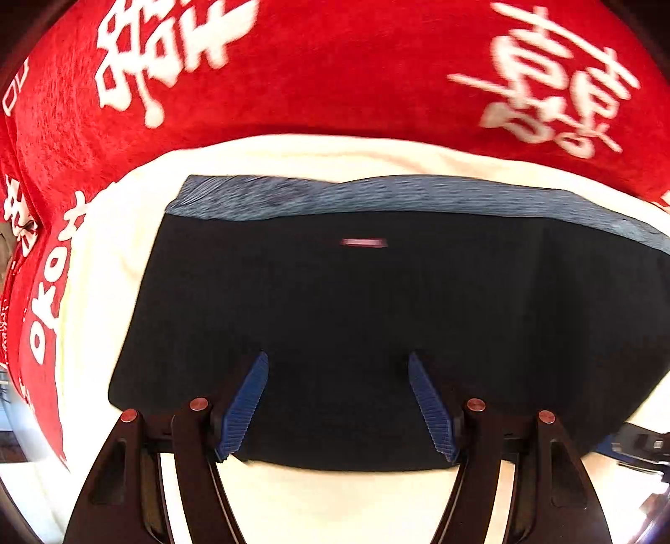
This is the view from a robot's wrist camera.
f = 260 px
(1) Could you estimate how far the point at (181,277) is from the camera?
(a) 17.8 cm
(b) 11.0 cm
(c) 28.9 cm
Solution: a
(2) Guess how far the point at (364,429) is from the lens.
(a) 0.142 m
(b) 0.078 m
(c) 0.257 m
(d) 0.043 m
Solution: a
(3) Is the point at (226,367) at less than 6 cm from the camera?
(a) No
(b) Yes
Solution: a
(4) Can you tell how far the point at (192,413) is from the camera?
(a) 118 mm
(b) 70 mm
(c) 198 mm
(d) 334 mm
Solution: b
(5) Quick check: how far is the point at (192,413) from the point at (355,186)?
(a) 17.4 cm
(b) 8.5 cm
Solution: a
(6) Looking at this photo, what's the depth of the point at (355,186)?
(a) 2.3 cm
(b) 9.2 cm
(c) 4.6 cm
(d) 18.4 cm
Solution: d
